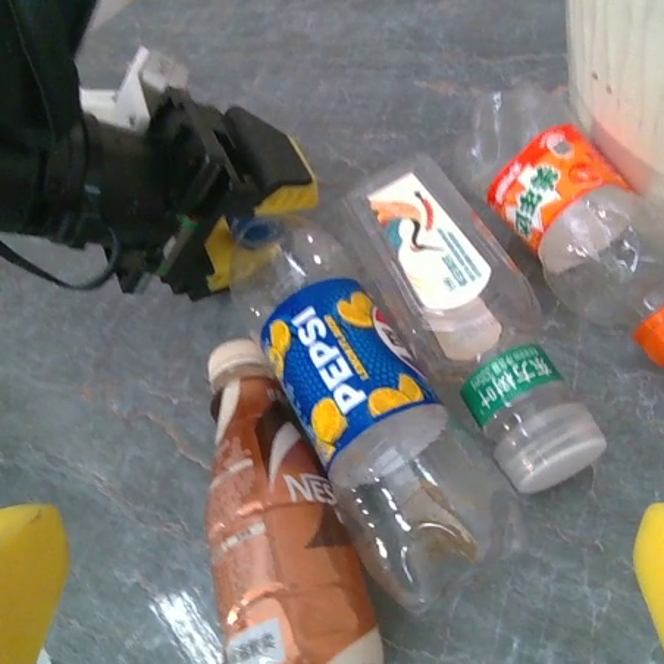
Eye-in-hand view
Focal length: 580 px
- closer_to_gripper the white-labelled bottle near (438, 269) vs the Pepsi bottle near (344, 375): the Pepsi bottle
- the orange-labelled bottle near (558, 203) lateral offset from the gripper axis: right: 9.1 cm
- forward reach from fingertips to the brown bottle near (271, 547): 8.5 cm
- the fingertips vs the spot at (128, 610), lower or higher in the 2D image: higher
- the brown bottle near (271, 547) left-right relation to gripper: left
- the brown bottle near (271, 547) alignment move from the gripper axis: left: 2.9 cm, down: 9.8 cm
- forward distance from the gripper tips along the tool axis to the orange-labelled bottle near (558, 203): 17.6 cm
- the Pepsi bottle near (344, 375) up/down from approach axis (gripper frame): down: 5.4 cm
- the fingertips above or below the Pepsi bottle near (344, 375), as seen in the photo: below
